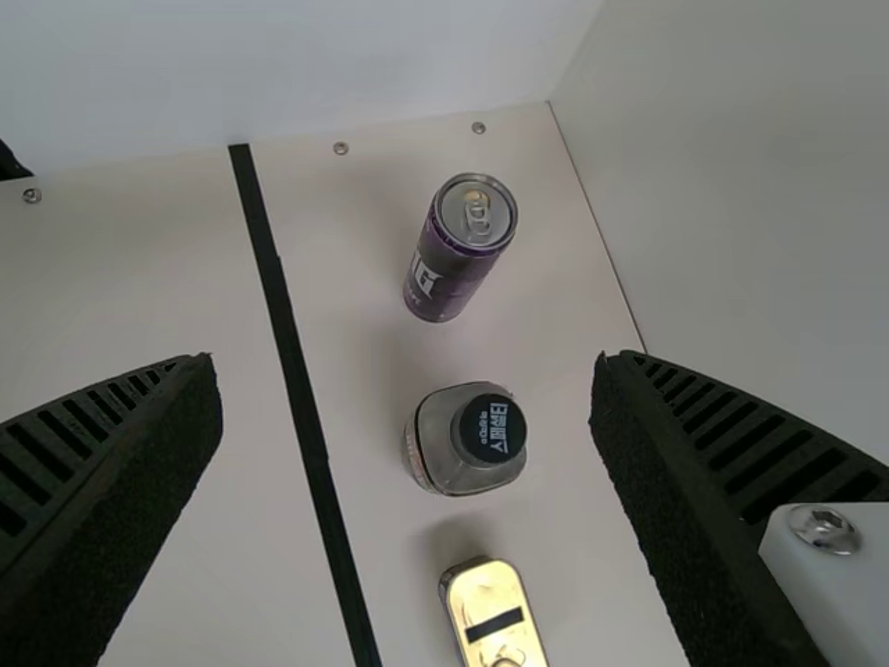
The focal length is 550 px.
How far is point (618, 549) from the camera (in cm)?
45.4
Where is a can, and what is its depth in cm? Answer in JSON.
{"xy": [470, 223], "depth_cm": 34.0}
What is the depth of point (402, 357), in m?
0.464
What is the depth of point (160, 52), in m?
0.374
